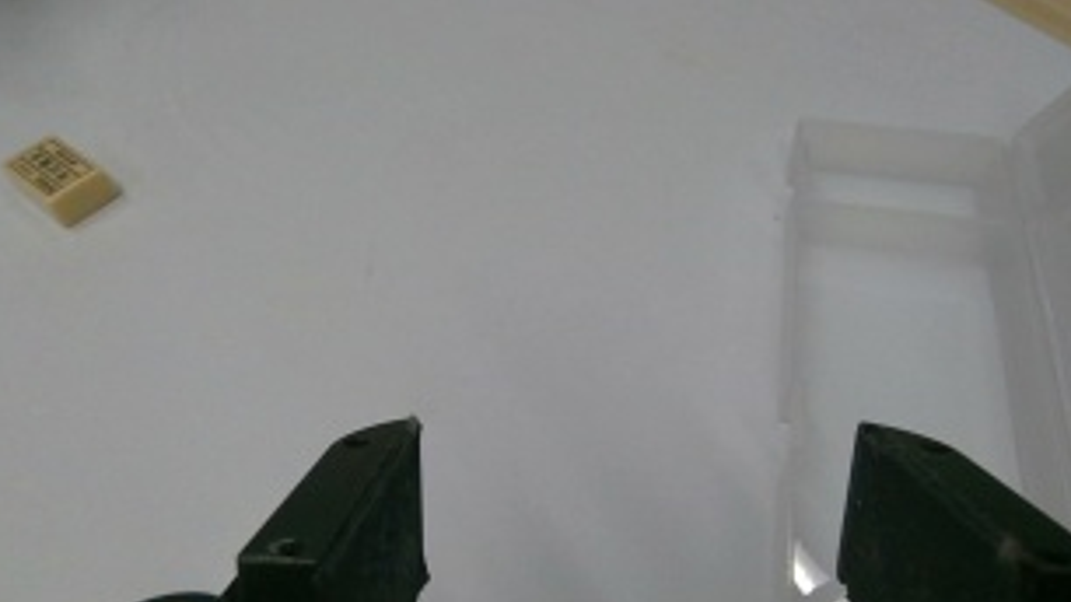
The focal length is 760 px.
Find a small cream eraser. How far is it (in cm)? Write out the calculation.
Location: (47, 169)
Endpoints: (40, 205), (83, 154)
Size in pixels = sqrt((83 - 40)^2 + (205 - 154)^2) = 67 px
True size ≈ 2.4 cm
Distance = focal length * true size / size in pixels = 760 * 2.4 / 67 = 27.2 cm
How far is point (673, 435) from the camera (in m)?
0.222
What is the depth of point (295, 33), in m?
0.340
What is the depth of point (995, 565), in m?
0.070
